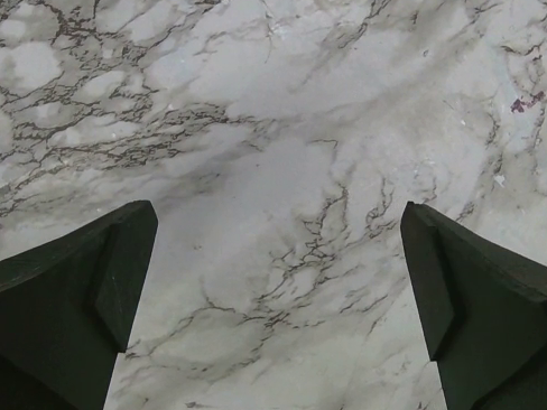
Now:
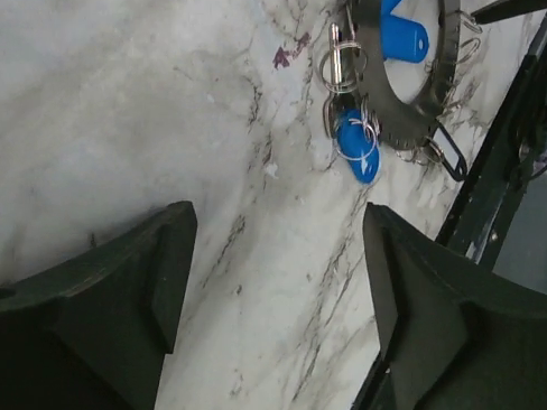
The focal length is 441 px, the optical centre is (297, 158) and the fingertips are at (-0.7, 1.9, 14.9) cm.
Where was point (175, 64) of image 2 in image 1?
[444, 99]
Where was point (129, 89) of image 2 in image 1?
[417, 107]
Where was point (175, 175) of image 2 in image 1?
[433, 161]
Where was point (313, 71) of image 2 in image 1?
[544, 118]
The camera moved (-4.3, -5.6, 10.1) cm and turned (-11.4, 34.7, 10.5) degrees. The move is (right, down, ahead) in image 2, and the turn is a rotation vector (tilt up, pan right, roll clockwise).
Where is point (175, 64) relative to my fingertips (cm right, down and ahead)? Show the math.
Match in image 1: (444, 99)
Lens distortion: small
Corrected for the turn = (444, 99) rotated by (11.4, -34.7, -10.5) degrees = (146, 2)
Shift in y = 2 − 64 = -62 px
Pixels from centre = 2 − 158 = -156 px
Depth = (focal length × move down − pixels from centre × move ahead) ÷ shift = (441 × (-5.6) − (-156) × 10.1) ÷ (-62) = (-2469.6 − (-1575.6)) ÷ (-62) = -894 ÷ (-62) = 14.4 cm
Right of the camera = (x − centre x) × depth ÷ focal length = (175 − 297) × 14.4 ÷ 441 = -4.0 cm
Down from the camera = (y − centre y) × depth ÷ focal length = (64 − 158) × 14.4 ÷ 441 = -3.1 cm
Offset = (right, down, depth) − fingertips = (-4.0, -3.1, 14.4) − (-0.7, 1.9, 14.9) = (-3.3, -5.0, -0.5) cm
If I closed now, would that point be between the fingertips? no
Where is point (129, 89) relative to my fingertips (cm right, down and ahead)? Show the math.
Match in image 1: (417, 107)
Lens distortion: small
Corrected for the turn = (417, 107) rotated by (11.4, -34.7, -10.5) degrees = (119, 13)
Shift in y = 13 − 89 = -76 px
Pixels from centre = 13 − 158 = -145 px
Depth = (focal length × move down − pixels from centre × move ahead) ÷ shift = (441 × (-5.6) − (-145) × 10.1) ÷ (-76) = (-2469.6 − (-1464.5)) ÷ (-76) = -1005.1 ÷ (-76) = 13.2 cm
Right of the camera = (x − centre x) × depth ÷ focal length = (129 − 297) × 13.2 ÷ 441 = -5.0 cm
Down from the camera = (y − centre y) × depth ÷ focal length = (89 − 158) × 13.2 ÷ 441 = -2.1 cm
Offset = (right, down, depth) − fingertips = (-5.0, -2.1, 13.2) − (-0.7, 1.9, 14.9) = (-4.3, -4.0, -1.7) cm
If I closed now, would that point be between the fingertips? no
